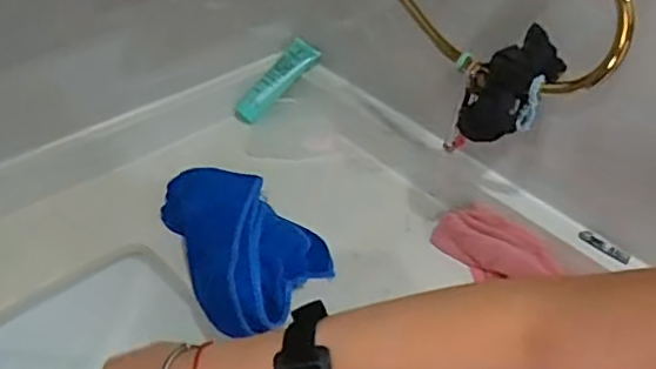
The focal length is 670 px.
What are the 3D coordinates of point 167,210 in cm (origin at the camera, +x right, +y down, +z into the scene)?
(-15.9, 2.6, 66.0)

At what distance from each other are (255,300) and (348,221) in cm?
15.8

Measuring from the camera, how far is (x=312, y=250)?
64.5 centimetres

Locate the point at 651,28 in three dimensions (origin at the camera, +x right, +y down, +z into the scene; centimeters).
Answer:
(25.3, -12.2, 52.1)

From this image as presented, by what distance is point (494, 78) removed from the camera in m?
0.518

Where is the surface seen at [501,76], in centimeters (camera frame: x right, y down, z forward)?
(13.6, -8.4, 52.2)

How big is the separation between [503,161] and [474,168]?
0.107 ft

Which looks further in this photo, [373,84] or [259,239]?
[373,84]

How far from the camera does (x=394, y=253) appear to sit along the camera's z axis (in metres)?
0.678

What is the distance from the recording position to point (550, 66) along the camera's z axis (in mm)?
543

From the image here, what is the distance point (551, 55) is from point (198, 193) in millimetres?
343

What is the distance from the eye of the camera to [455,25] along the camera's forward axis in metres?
0.666

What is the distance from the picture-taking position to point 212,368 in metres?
0.448

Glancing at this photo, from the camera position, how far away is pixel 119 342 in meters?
0.731

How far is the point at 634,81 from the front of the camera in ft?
1.817

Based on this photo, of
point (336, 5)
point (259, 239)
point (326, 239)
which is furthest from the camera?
point (336, 5)

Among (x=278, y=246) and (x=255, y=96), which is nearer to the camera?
(x=278, y=246)

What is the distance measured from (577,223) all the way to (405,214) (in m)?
0.174

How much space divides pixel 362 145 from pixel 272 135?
0.109 metres

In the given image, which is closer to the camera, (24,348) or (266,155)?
(24,348)

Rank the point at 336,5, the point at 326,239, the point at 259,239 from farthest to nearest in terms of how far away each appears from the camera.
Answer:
the point at 336,5 → the point at 326,239 → the point at 259,239

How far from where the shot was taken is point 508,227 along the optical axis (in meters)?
0.653

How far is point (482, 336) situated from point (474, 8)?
0.372m
